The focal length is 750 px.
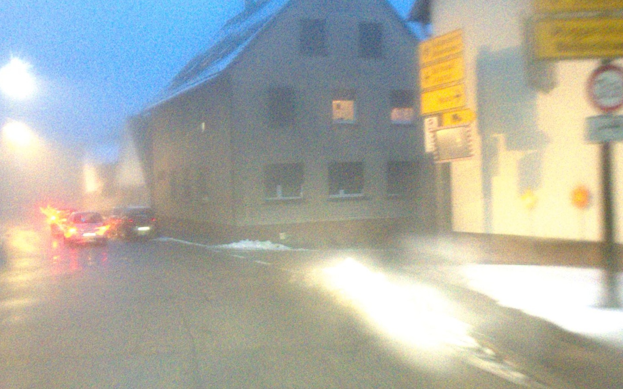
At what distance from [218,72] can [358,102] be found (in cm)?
628

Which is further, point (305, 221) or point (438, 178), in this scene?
point (305, 221)

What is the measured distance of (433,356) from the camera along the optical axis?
25.7ft

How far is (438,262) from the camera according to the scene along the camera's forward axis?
53.2ft

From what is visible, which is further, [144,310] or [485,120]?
[485,120]

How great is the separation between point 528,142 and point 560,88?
4.39 feet

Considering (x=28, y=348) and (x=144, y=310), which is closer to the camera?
(x=28, y=348)

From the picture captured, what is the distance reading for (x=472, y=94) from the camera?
55.5 ft

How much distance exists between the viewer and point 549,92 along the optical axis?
48.1 feet

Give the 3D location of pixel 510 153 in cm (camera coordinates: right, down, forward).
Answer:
(424, -83, 1587)

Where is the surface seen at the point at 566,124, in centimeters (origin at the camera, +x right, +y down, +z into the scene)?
(496, -130, 1450)

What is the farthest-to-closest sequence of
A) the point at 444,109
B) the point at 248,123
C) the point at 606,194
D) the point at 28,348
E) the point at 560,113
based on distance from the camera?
the point at 248,123 > the point at 444,109 > the point at 560,113 > the point at 606,194 > the point at 28,348

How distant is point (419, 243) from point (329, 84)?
25.8ft

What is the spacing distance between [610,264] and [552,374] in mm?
7388

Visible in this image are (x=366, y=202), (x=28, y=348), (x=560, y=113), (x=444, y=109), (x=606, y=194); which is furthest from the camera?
(x=366, y=202)

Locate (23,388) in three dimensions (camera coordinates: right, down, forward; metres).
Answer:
(-2.53, 1.63, 6.56)

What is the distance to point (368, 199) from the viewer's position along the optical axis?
32369 millimetres

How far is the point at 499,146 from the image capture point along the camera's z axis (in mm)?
16165

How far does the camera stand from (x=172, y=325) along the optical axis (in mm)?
10122

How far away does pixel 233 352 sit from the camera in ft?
26.9

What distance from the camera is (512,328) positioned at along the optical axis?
876 cm

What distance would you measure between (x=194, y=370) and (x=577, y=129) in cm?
978

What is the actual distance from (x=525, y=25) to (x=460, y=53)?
14.6ft
